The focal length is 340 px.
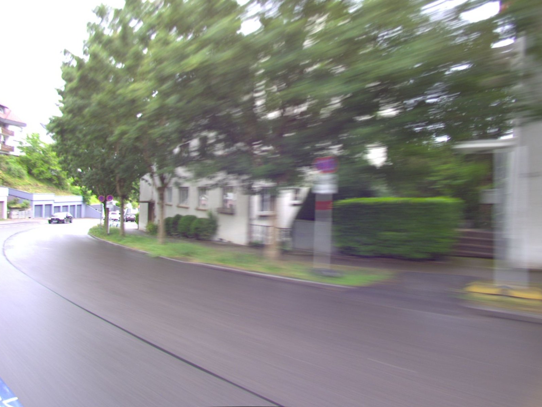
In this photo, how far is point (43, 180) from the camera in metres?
63.0

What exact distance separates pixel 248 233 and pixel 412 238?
7.43 m

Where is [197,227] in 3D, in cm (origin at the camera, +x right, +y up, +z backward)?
(-407, -130, -1855)

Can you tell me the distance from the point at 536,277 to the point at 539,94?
4.01m

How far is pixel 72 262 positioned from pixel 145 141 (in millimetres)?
5916

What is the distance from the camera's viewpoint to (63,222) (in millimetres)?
41471

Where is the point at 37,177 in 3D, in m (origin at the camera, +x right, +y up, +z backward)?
(-42.70, 4.54, -59.35)

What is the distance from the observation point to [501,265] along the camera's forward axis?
945cm

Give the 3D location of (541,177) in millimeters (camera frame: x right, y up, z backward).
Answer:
(6573, 611, -8665)

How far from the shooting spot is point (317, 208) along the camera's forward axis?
43.2ft

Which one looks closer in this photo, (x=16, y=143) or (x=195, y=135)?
(x=195, y=135)

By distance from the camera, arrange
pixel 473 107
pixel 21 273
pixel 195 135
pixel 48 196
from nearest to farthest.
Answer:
pixel 473 107, pixel 21 273, pixel 195 135, pixel 48 196

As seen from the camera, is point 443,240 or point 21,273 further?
point 443,240

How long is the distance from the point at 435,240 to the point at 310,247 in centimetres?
444

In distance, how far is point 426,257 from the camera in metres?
10.1

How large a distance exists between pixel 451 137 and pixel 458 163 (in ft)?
21.4

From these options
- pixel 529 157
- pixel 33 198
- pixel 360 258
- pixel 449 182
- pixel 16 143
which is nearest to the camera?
pixel 529 157

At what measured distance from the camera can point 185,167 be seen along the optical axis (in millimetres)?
12008

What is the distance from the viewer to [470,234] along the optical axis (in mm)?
11562

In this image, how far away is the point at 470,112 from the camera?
7.82 meters

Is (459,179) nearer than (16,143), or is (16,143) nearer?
(459,179)

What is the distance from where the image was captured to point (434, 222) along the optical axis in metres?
10.1

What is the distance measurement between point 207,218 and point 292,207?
5.40 meters
